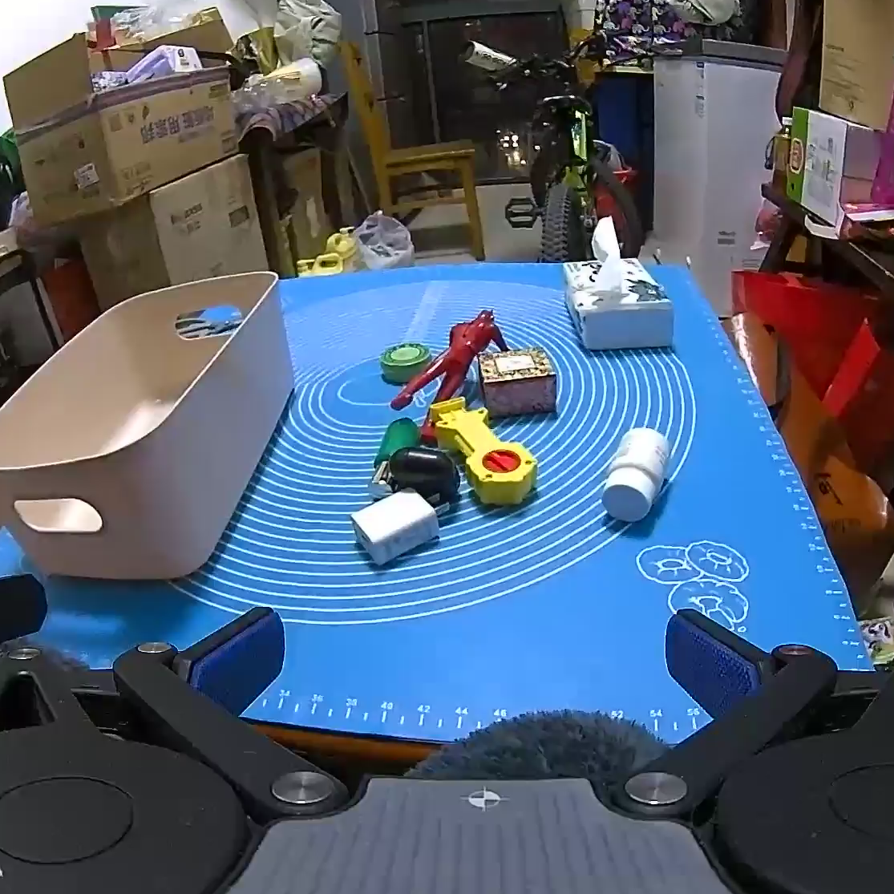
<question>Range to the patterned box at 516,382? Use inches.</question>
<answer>I'd say 18.9in.</answer>
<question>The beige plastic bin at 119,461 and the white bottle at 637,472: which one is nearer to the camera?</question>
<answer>The beige plastic bin is in front.</answer>
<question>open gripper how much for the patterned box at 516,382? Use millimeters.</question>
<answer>62mm</answer>
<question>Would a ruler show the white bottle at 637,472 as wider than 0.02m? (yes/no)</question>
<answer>yes</answer>
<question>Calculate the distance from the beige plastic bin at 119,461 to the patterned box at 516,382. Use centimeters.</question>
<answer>About 30.4cm.</answer>
